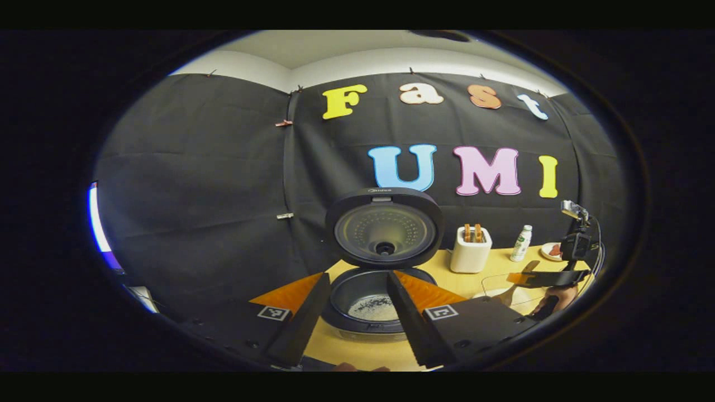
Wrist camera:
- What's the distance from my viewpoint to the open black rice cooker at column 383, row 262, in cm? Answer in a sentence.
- The distance from the camera to the open black rice cooker at column 383, row 262 is 41.0 cm.
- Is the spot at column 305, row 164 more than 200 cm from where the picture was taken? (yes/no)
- no
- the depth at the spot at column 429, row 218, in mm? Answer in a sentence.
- Along the camera's viewing axis, the spot at column 429, row 218 is 310 mm out.
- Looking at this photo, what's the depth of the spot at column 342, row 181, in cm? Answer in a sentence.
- Relative to the camera, the spot at column 342, row 181 sits at a depth of 96.6 cm.
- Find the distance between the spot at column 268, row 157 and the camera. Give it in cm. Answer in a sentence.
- From where the picture was taken, the spot at column 268, row 157 is about 91.9 cm away.
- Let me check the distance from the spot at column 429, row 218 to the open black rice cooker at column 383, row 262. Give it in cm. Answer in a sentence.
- The real-world distance between the spot at column 429, row 218 and the open black rice cooker at column 383, row 262 is approximately 18.1 cm.
